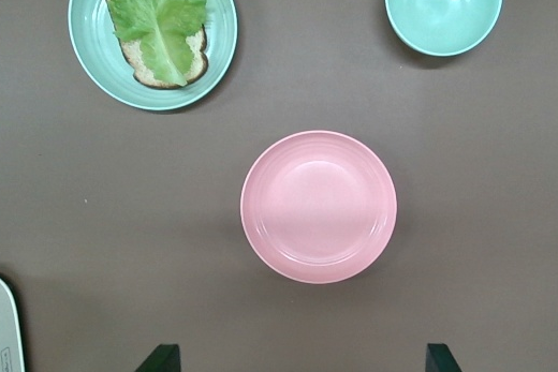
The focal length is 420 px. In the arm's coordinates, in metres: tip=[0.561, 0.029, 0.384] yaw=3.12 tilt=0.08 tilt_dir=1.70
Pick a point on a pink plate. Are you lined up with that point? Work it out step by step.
Pink plate: pixel (319, 196)
Going straight down, the gripper lands at: (318, 193)
Offset right in the image: about 0.000 m
Offset up in the image: about -0.005 m
Image right, in the arm's axes = (cos(yaw), sin(yaw)) = (cos(3.12), sin(3.12)) = (-1.000, 0.022)
Image up, in the arm's axes = (-sin(yaw), cos(yaw)) = (-0.022, -1.000)
Move = offset right * image right + offset up * image up = 0.000 * (-1.000, 0.022) + (-0.005) * (-0.022, -1.000) = (0.000, 0.005) m
Target = tip + move = (0.561, 0.029) + (0.000, 0.005) = (0.561, 0.034) m
Length of the move = sqrt(0.000^2 + 0.005^2) = 0.005 m
Lined up (within 0.02 m)? 0.005 < 0.02, so yes
